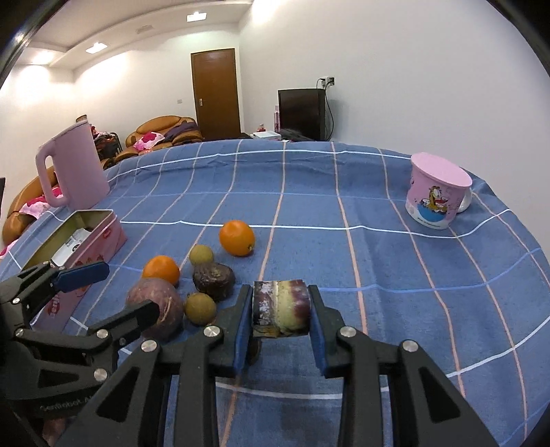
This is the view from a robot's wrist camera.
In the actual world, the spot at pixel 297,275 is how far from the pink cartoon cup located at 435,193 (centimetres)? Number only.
21.1
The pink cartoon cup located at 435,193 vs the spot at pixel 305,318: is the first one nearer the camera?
no
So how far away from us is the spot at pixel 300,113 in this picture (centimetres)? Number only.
156.8
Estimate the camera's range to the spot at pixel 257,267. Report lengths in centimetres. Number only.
20.5
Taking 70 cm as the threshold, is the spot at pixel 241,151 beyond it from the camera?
no
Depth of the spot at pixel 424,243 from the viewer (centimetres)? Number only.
22.1
